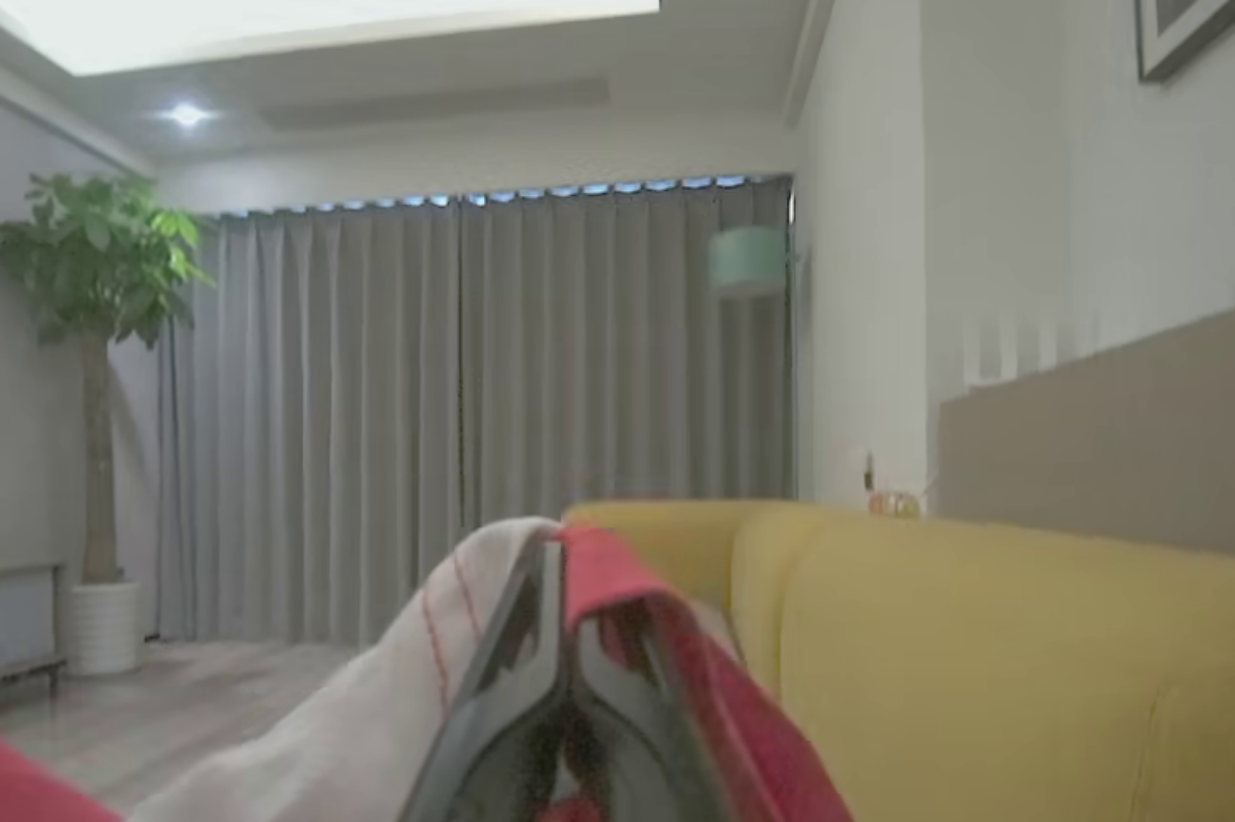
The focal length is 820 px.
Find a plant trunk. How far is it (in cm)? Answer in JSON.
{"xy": [99, 569], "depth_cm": 336.6}
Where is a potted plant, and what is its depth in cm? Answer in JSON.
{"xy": [99, 262], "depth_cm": 314.4}
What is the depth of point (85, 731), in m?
2.52
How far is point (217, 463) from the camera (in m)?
4.02
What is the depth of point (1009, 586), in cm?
58.6
